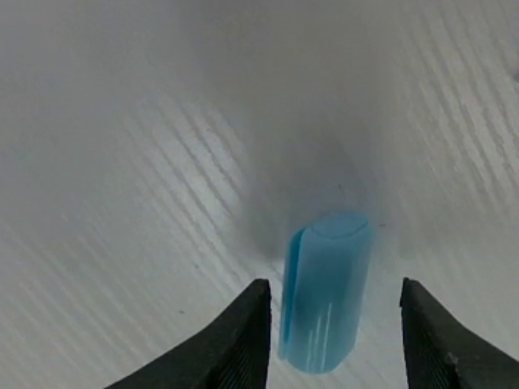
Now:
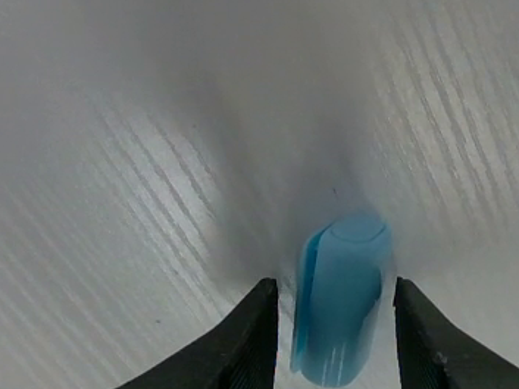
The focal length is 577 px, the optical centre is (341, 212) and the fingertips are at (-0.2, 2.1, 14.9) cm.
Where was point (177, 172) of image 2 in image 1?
[193, 173]
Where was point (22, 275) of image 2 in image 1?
[59, 270]
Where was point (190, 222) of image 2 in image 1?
[208, 219]
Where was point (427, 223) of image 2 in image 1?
[429, 217]
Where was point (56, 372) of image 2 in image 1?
[92, 359]
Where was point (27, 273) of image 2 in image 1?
[63, 269]
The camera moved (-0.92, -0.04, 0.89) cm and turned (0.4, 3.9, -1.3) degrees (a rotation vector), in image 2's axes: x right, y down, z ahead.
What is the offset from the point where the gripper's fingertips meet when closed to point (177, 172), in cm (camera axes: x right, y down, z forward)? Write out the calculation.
Same point in image 1: (193, 173)
Lens distortion: small
Without the rotation = (193, 173) rotated by (-0.4, -3.9, 1.3) degrees = (151, 172)
Disparity in x = 151 − 177 = -26 px
Pixels from centre = 151 − 341 = -190 px
Depth = (focal length × move right − pixels from centre × move ahead) ÷ disparity = (577 × (-0.92) − (-190) × 0.89) ÷ (-26) = (-530.84 − (-169.1)) ÷ (-26) = -361.74 ÷ (-26) = 13.9 cm
Right of the camera = (x − centre x) × depth ÷ focal length = (177 − 341) × 13.9 ÷ 577 = -4.0 cm
Down from the camera = (y − centre y) × depth ÷ focal length = (172 − 212) × 13.9 ÷ 577 = -1.0 cm
From the fingertips = (right, down, depth) − fingertips = (-4.0, -1.0, 13.9) − (-0.2, 2.1, 14.9) = (-3.8, -3.1, -1.0) cm
Between the fingers? no
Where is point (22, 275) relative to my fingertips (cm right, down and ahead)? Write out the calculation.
Same point in image 1: (59, 270)
Lens distortion: small
Without the rotation = (59, 270) rotated by (-0.4, -3.9, 1.3) degrees = (7, 269)
Disparity in x = 7 − 22 = -15 px
Pixels from centre = 7 − 341 = -334 px
Depth = (focal length × move right − pixels from centre × move ahead) ÷ disparity = (577 × (-0.92) − (-334) × 0.89) ÷ (-15) = (-530.84 − (-297.26)) ÷ (-15) = -233.58 ÷ (-15) = 15.6 cm
Right of the camera = (x − centre x) × depth ÷ focal length = (22 − 341) × 15.6 ÷ 577 = -8.6 cm
Down from the camera = (y − centre y) × depth ÷ focal length = (275 − 212) × 15.6 ÷ 577 = 1.7 cm
From the fingertips = (right, down, depth) − fingertips = (-8.6, 1.7, 15.6) − (-0.2, 2.1, 14.9) = (-8.4, -0.4, 0.7) cm
Between the fingers? no
